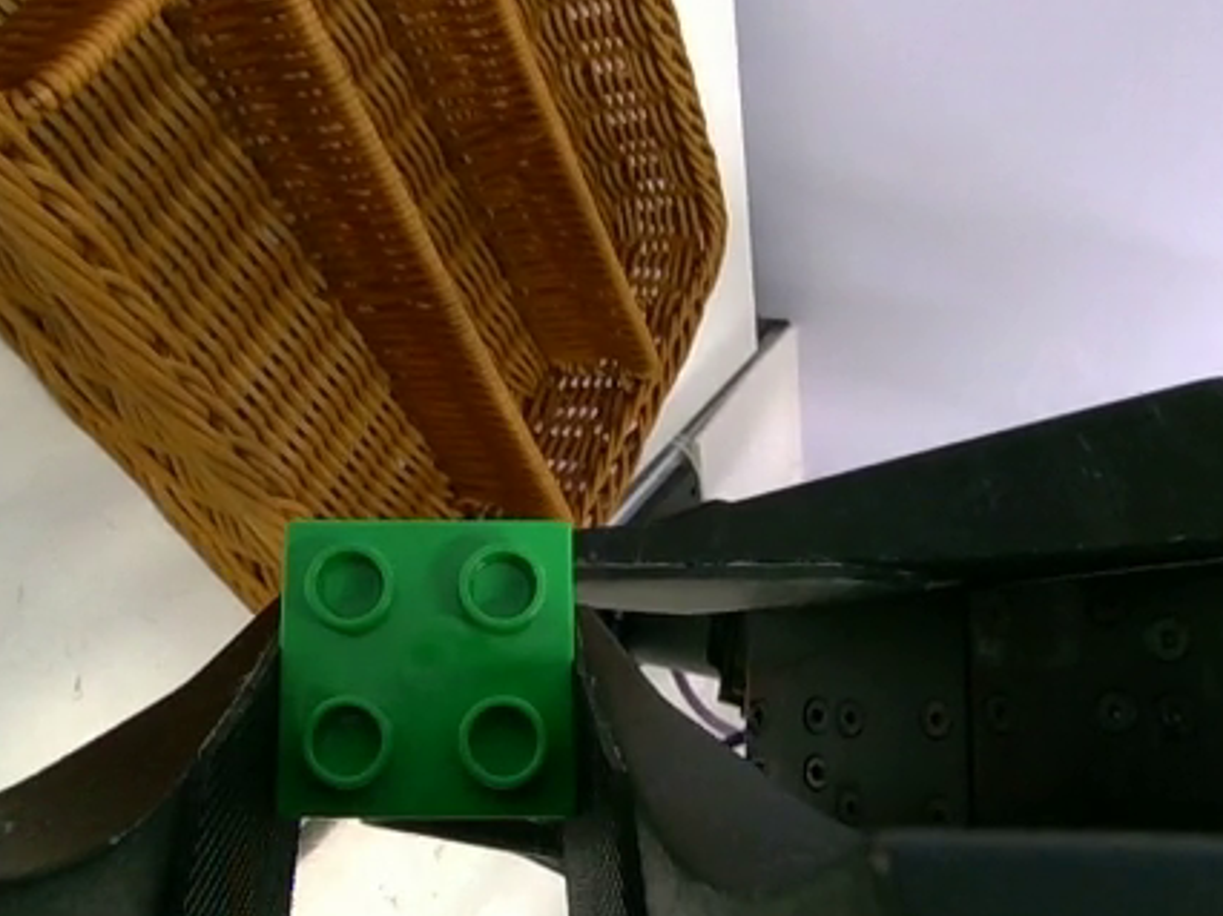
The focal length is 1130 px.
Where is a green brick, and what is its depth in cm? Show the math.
Position in the image: (423, 627)
Edge pixels: (426, 524), (426, 816)
Size in pixels = 816 - 524 = 292 px
Physical size ≈ 3.2 cm
Depth = focal length · physical size / size in pixels = 1130 · 3.2 / 292 = 12.4 cm
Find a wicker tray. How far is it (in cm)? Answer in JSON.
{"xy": [277, 101], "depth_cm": 32.2}
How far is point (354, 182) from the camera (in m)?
0.333
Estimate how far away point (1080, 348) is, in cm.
70.1
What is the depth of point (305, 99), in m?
0.314
